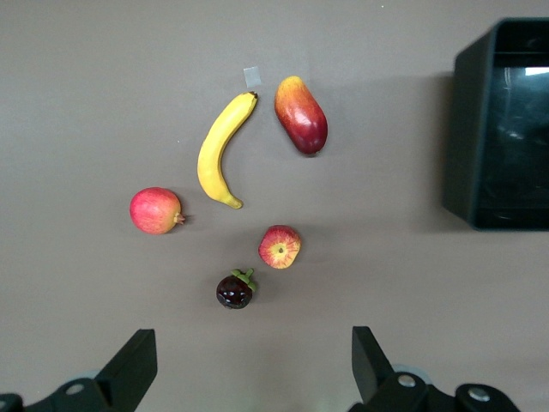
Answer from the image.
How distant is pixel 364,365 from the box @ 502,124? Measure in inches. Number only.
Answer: 22.0
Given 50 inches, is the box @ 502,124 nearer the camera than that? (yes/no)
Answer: yes
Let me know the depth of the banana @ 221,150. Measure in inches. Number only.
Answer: 21.2
